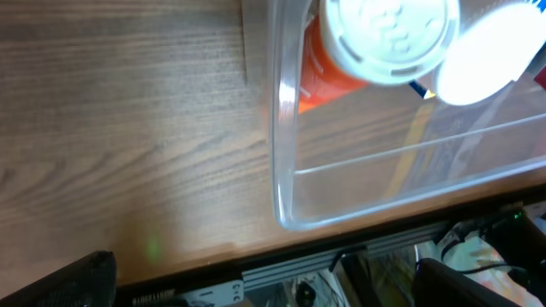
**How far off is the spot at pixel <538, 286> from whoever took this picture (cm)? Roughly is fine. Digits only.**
38

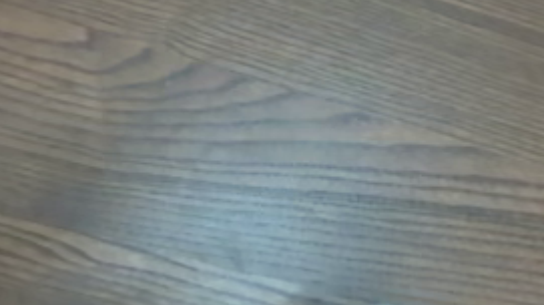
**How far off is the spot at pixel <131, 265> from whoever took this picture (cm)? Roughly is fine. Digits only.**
38

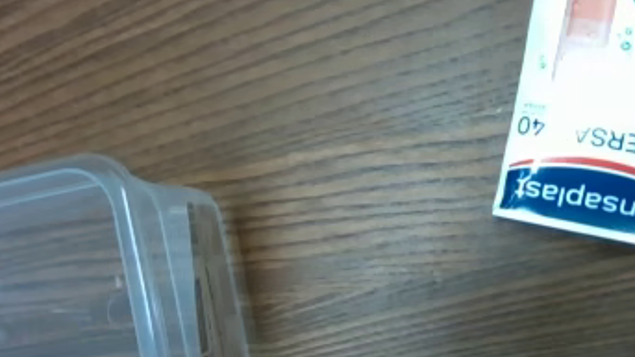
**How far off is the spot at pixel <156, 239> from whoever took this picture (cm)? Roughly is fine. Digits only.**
23

